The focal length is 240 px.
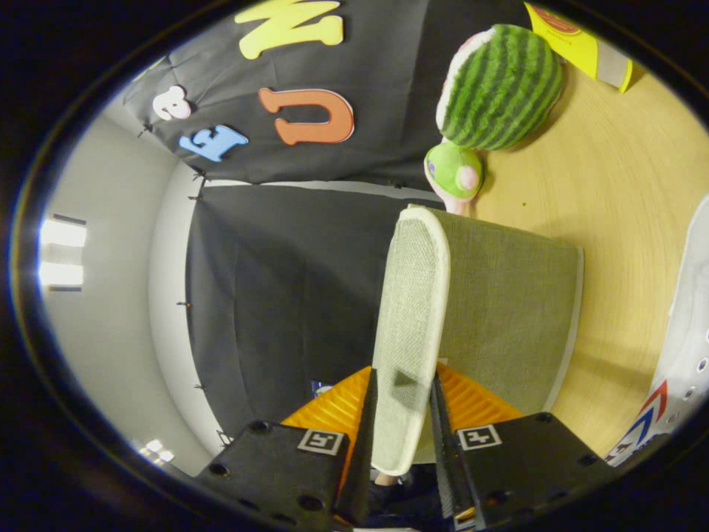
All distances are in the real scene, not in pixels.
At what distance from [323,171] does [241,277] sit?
682 millimetres

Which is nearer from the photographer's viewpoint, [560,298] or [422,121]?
[560,298]

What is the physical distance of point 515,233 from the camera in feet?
0.447

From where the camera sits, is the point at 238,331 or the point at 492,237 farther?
the point at 238,331

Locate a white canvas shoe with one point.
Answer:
(702, 318)

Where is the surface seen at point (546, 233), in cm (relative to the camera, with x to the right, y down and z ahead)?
(23.5, -4.8, 22.1)

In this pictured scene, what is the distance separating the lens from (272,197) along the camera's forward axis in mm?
1073

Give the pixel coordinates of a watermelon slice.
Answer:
(503, 85)

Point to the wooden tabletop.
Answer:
(614, 192)

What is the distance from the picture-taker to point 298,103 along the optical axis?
1.659 feet

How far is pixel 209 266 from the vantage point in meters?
1.112

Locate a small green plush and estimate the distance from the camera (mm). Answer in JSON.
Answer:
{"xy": [453, 171], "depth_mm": 391}

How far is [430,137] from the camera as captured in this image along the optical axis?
0.576 m

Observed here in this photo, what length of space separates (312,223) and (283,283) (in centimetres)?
33.2

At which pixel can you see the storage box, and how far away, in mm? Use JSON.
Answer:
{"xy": [510, 310], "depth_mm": 135}

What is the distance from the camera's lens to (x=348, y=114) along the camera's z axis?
539 millimetres

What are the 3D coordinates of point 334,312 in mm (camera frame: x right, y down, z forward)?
(-93, 232, 1017)

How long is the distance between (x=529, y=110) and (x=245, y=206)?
1219mm

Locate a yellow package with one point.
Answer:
(577, 41)

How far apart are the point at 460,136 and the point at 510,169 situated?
0.120m

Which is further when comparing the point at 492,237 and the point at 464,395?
the point at 492,237

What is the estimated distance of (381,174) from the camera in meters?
0.851

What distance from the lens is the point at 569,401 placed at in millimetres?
120
